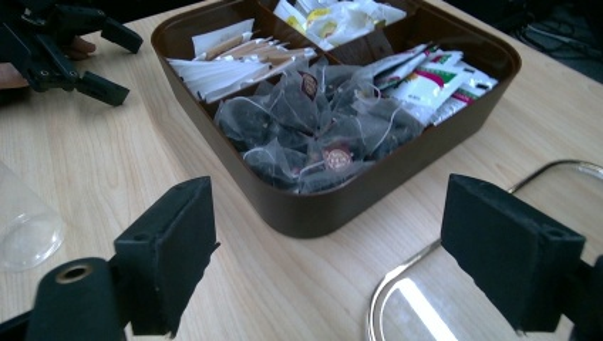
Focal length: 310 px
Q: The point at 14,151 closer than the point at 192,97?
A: No
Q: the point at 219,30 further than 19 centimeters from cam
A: Yes
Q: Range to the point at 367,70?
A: About 25.4 centimeters
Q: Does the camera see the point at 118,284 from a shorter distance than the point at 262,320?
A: Yes
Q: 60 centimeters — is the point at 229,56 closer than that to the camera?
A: Yes
